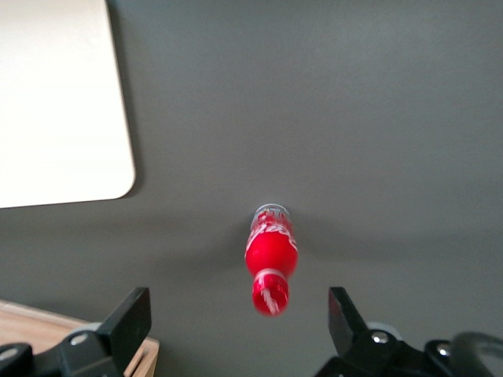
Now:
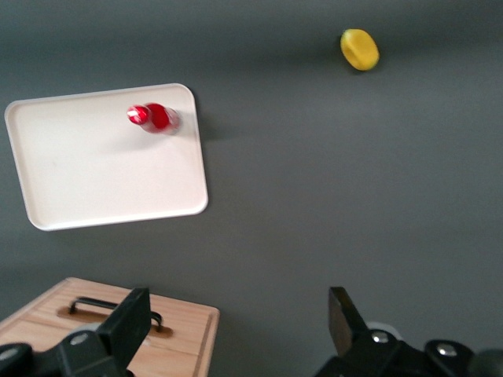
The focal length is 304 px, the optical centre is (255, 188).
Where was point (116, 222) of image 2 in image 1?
out of view
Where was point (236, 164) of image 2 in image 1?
[184, 117]
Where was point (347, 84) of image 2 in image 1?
out of view
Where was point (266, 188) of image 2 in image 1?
[235, 158]
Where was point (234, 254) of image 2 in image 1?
[184, 264]
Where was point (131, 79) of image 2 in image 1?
out of view
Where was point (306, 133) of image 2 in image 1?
[304, 63]
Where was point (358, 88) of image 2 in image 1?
out of view
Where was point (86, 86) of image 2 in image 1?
out of view
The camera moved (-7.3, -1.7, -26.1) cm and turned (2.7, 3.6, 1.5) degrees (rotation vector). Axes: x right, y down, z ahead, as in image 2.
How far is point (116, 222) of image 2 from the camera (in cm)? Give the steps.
In image 1: out of view, so can't triangulate
Depth ≈ 63.3 cm
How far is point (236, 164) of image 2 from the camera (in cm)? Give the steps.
In image 1: (184, 117)
Lens distortion: small
With the camera's turn undone = (184, 117) rotated by (-2.7, -3.6, -1.5) degrees = (163, 133)
Parallax in x = 163 − 236 = -73 px
Pixels from centre = 163 − 255 = -92 px
Depth = (focal length × move right − pixels from centre × move ahead) / parallax = (304 × (-7.3) − (-92) × (-26.1)) / (-73) = (-2219.2 − 2401.2) / (-73) = -4620.4 / (-73) = 63.3 cm
